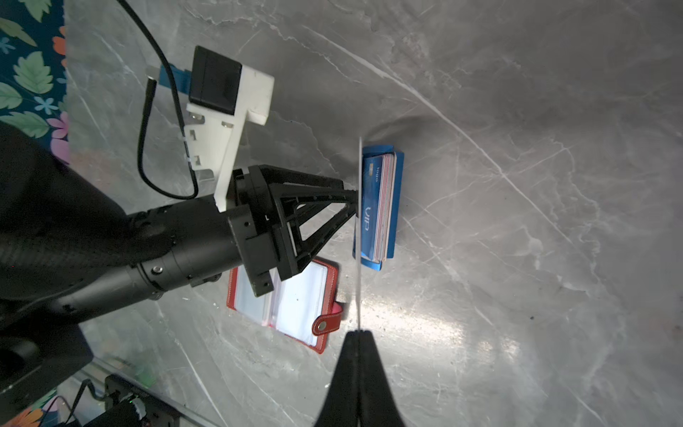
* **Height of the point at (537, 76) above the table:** 0 centimetres
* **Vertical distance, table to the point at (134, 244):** 16 centimetres
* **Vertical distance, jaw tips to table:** 17 centimetres
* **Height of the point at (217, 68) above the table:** 14 centimetres
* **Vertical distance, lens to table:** 25 centimetres
